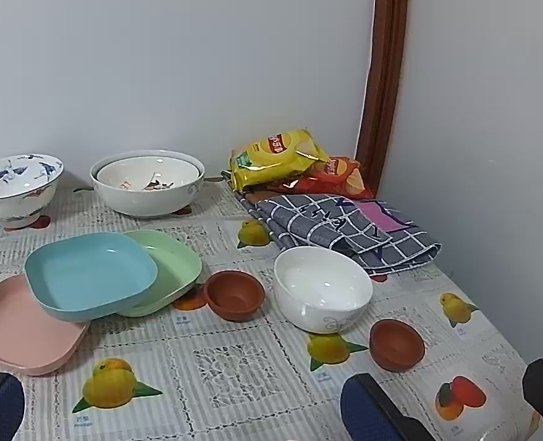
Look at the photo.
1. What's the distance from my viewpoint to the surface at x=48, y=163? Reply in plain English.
The distance from the camera to the surface at x=48, y=163 is 59.2 cm.
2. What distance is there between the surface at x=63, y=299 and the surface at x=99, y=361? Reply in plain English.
The distance separating the surface at x=63, y=299 and the surface at x=99, y=361 is roughly 8.3 cm.
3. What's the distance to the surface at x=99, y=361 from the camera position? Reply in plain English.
The distance between the lens and the surface at x=99, y=361 is 34.4 cm.
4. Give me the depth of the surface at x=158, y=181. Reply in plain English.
Relative to the camera, the surface at x=158, y=181 sits at a depth of 70.1 cm.
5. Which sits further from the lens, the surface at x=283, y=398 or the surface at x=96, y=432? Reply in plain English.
Of the surface at x=96, y=432 and the surface at x=283, y=398, the one farther from the camera is the surface at x=283, y=398.
